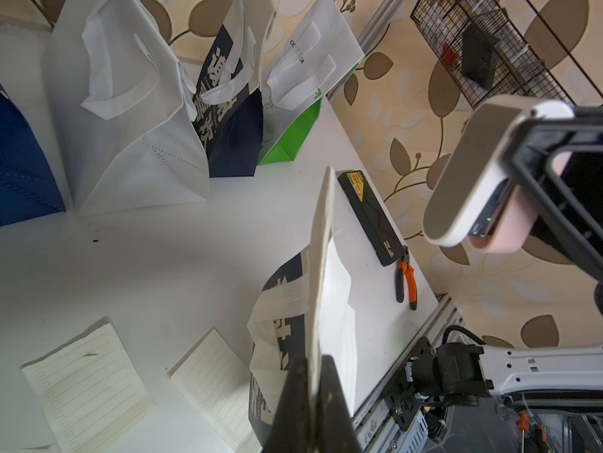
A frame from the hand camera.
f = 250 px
**Question:** From the camera's point of view, how much farther is point (369, 238) than the pink-and-white stapler seen at (465, 176)? Spell it out.
**Answer:** fifty-one centimetres

**Question:** From the camera's point of view, how much farther is point (171, 39) than point (183, 336)? Spell it out.
**Answer:** nineteen centimetres

**Question:** How far is point (177, 363) located from the pink-and-white stapler seen at (465, 176)? Spell it out.
**Answer:** thirty-five centimetres

